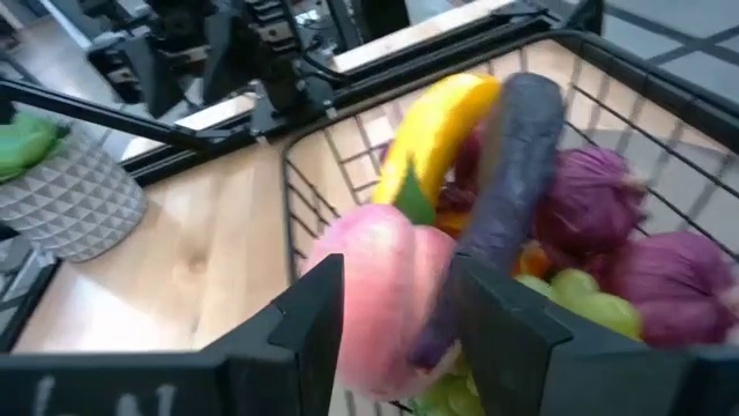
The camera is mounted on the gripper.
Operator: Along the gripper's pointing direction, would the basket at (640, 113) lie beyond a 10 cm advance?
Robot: yes
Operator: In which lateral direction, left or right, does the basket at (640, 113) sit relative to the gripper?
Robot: It's right for the basket at (640, 113).
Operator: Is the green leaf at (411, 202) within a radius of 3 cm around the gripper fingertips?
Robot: no
